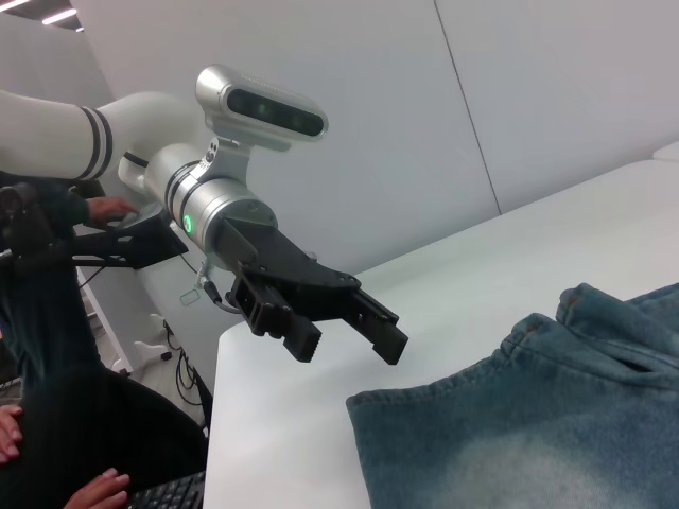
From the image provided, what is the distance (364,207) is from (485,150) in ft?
0.567

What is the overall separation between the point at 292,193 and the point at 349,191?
7.4cm

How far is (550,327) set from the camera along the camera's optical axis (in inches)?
18.69

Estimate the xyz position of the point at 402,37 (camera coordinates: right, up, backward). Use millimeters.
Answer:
(67, 264, -779)

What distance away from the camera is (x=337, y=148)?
2.661ft

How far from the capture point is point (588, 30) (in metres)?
0.801

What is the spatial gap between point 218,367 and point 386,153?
0.337 metres

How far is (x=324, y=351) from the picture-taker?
648 mm

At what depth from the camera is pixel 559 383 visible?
41.8 centimetres

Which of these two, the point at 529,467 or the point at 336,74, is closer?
the point at 529,467

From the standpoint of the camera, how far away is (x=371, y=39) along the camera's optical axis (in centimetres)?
77.6

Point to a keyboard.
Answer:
(158, 494)

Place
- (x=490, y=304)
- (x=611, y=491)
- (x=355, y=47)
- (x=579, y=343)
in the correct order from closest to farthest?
1. (x=611, y=491)
2. (x=579, y=343)
3. (x=490, y=304)
4. (x=355, y=47)

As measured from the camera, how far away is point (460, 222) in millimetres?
858

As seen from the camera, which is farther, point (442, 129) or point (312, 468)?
point (442, 129)

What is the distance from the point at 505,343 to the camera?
0.483 m

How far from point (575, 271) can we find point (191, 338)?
127.1 centimetres

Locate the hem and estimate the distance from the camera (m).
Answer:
(445, 382), 0.482 m

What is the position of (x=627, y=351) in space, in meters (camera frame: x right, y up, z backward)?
(0.179, -0.061, -0.413)
